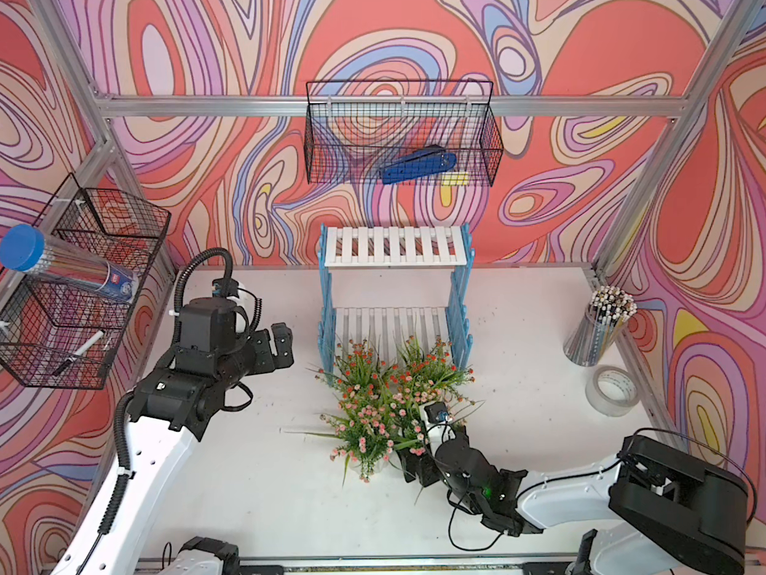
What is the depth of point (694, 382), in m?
0.92
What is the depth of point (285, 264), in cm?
124.5
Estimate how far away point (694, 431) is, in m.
0.93
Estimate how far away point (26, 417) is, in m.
0.74
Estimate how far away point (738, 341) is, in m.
0.81
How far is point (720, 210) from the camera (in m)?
0.85
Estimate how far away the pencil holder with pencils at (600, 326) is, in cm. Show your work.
Real size ≈ 18.6 cm
Edges: (576, 360), (623, 291)
Size in the image = √((623 - 576)² + (360 - 291)²) = 83 px
Focal length ≈ 450 px
Depth = focal length · real size / size in the image = 450 · 18.6 / 83 = 100.8 cm
